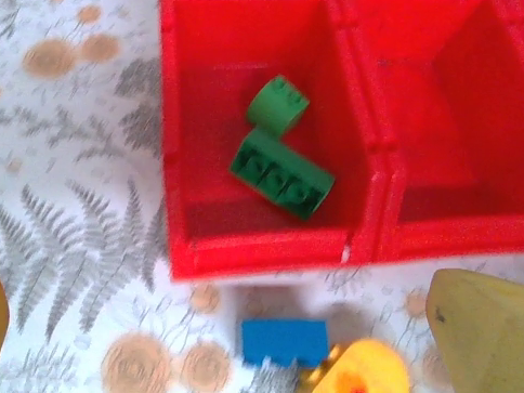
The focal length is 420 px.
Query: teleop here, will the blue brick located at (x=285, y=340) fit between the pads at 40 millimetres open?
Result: Yes.
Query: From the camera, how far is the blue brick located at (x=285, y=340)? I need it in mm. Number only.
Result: 230
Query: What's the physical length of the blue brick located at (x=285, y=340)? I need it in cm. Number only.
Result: 4.9
